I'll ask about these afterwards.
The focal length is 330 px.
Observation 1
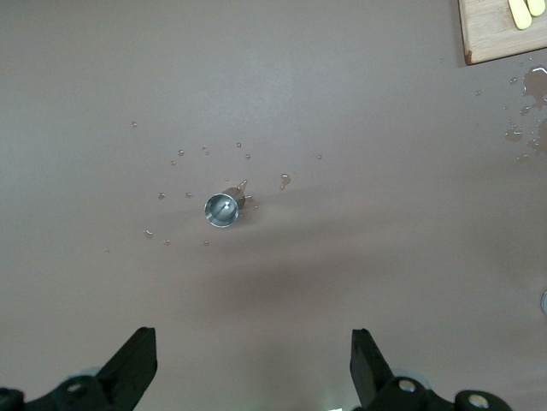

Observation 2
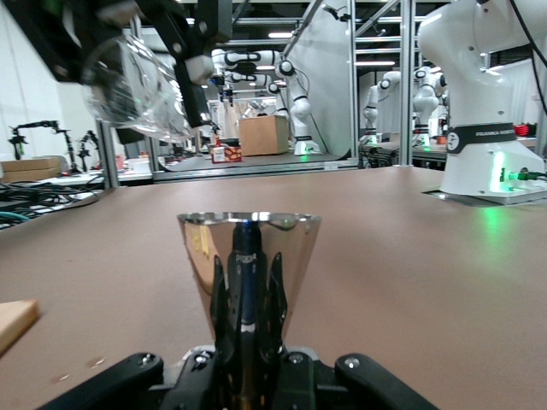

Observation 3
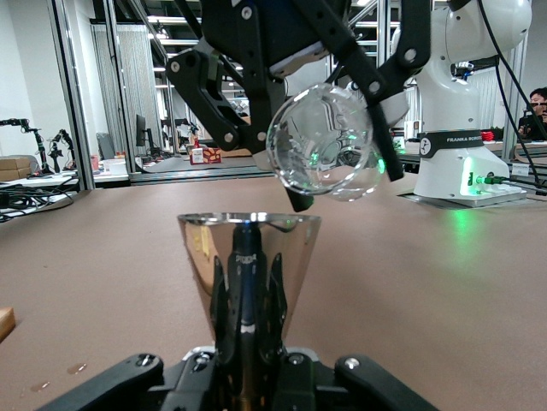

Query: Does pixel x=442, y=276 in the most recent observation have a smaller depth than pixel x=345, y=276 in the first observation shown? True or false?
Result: True
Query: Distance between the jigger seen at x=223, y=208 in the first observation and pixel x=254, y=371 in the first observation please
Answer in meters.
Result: Approximately 0.361 metres
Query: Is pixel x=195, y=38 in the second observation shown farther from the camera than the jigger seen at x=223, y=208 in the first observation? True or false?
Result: False
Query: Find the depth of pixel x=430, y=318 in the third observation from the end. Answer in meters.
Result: Approximately 0.616 metres
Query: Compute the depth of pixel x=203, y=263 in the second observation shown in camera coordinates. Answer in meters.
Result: Approximately 0.099 metres
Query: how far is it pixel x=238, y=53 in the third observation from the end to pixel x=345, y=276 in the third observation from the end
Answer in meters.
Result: Approximately 0.424 metres
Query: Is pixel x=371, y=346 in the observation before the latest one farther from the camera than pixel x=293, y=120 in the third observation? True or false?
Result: True
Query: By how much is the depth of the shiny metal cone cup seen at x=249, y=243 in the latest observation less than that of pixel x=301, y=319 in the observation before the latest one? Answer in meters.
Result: 0.183 metres
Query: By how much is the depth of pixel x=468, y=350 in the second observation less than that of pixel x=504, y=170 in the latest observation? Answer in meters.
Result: 0.474 metres
